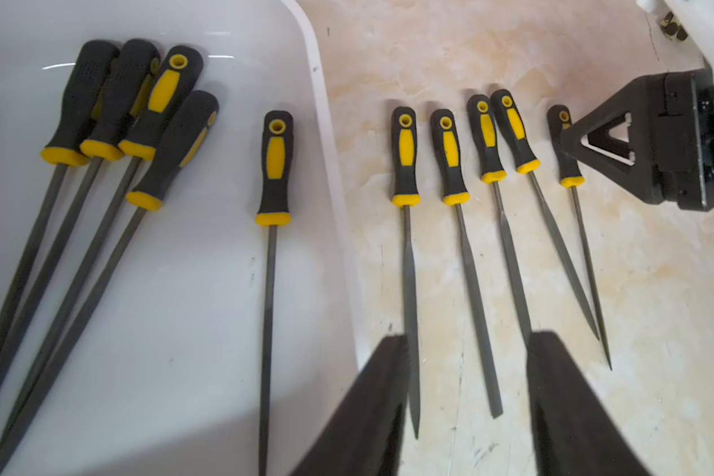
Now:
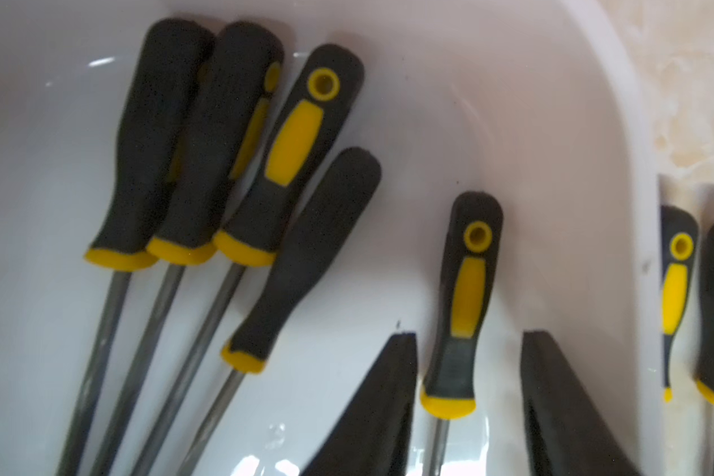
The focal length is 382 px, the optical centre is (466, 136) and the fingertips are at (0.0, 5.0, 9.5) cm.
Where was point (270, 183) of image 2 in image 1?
[152, 112]
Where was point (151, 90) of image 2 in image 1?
[85, 68]
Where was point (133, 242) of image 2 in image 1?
[71, 144]
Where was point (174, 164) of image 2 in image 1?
[96, 109]
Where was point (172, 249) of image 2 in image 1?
[95, 144]
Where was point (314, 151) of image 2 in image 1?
[176, 94]
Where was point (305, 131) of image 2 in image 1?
[170, 84]
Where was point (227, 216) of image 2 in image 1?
[129, 133]
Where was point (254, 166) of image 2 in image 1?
[143, 106]
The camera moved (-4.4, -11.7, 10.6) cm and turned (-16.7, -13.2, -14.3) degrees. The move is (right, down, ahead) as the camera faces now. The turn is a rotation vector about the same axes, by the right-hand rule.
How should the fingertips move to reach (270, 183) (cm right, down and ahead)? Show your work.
Match in image 1: (152, 112)
Lens distortion: small
With the camera's turn undone = (152, 112) rotated by (16.7, 13.2, 14.3) degrees = (286, -56)
Parallax in y = -56 − 183 = -239 px
Pixels from centre = -56 − 136 = -192 px
Depth = (focal length × move down − pixels from centre × move ahead) ÷ parallax = (382 × (-11.7) − (-192) × 10.6) ÷ (-239) = (-4469.4 − (-2035.2)) ÷ (-239) = -2434.2 ÷ (-239) = 10.2 cm
Right of the camera = (x − centre x) × depth ÷ focal length = (270 − 466) × 10.2 ÷ 382 = -5.2 cm
Down from the camera = (y − centre y) × depth ÷ focal length = (183 − 136) × 10.2 ÷ 382 = 1.3 cm
Offset = (right, down, depth) − fingertips = (-5.2, 1.3, 10.2) − (0.0, 5.0, 9.5) = (-5.2, -3.7, 0.7) cm
Between the fingers? no
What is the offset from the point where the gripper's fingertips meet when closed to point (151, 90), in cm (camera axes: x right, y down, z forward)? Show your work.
Match in image 1: (85, 68)
Lens distortion: small
With the camera's turn undone = (85, 68) rotated by (16.7, 13.2, 14.3) degrees = (234, -113)
Parallax in y = -113 − 90 = -203 px
Pixels from centre = -113 − 136 = -249 px
Depth = (focal length × move down − pixels from centre × move ahead) ÷ parallax = (382 × (-11.7) − (-249) × 10.6) ÷ (-203) = (-4469.4 − (-2639.4)) ÷ (-203) = -1830 ÷ (-203) = 9.0 cm
Right of the camera = (x − centre x) × depth ÷ focal length = (151 − 466) × 9.0 ÷ 382 = -7.4 cm
Down from the camera = (y − centre y) × depth ÷ focal length = (90 − 136) × 9.0 ÷ 382 = -1.1 cm
Offset = (right, down, depth) − fingertips = (-7.4, -1.1, 9.0) − (0.0, 5.0, 9.5) = (-7.4, -6.1, -0.5) cm
Between the fingers? no
